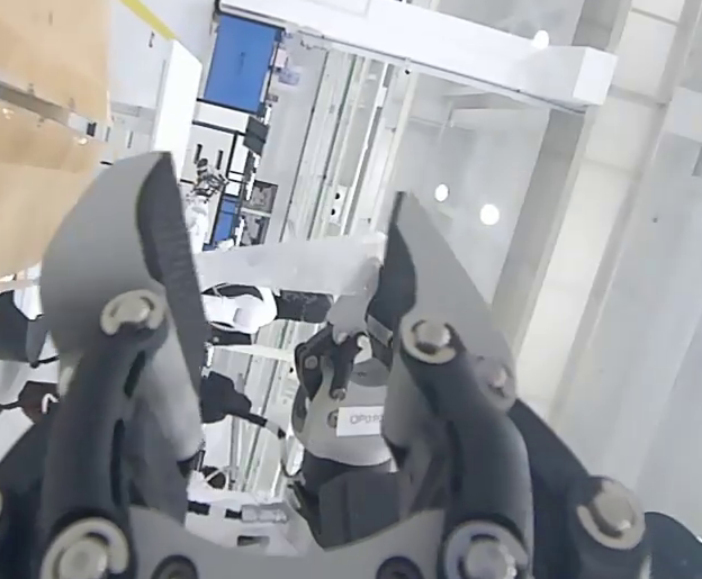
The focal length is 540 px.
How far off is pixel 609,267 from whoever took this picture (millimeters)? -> roughly 6297 mm
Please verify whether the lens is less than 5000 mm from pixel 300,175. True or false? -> false
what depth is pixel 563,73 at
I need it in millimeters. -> roughly 5765 mm
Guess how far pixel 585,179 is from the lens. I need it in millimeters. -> roughly 6021 mm
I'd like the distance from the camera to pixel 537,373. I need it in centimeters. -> roughly 674.3 cm
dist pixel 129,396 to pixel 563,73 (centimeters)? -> roughly 657.4 cm
